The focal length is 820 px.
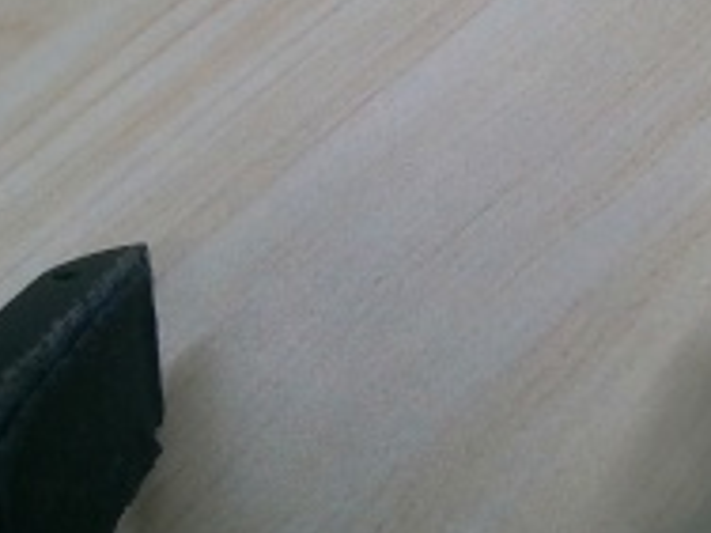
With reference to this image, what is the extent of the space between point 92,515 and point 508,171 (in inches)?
2.93

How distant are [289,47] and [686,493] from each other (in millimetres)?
89

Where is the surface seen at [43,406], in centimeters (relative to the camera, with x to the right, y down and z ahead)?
(-2.5, 1.1, 6.9)

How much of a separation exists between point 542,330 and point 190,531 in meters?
0.052

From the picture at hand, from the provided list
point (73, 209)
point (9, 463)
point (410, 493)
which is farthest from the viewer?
point (73, 209)

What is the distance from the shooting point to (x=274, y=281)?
11.6 centimetres

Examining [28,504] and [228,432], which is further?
[228,432]

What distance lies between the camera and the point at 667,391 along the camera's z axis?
106 millimetres

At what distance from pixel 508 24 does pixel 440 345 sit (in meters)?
0.057

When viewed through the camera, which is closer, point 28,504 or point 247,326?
point 28,504

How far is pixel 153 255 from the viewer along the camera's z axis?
0.118m

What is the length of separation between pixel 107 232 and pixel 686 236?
8.4 centimetres

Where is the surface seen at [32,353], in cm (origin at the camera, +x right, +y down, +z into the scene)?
(-2.7, 0.7, 7.0)

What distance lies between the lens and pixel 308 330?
113mm

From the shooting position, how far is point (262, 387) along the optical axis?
11.0 cm

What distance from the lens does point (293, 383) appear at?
110 millimetres

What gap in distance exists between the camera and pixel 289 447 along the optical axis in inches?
4.18

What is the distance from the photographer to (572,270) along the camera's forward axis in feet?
0.375

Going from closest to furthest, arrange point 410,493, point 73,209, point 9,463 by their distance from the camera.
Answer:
point 9,463 → point 410,493 → point 73,209

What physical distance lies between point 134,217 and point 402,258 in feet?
0.131

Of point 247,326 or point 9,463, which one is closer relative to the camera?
point 9,463

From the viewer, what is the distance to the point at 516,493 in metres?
0.102

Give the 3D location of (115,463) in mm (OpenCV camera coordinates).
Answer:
(-23, 19, 82)
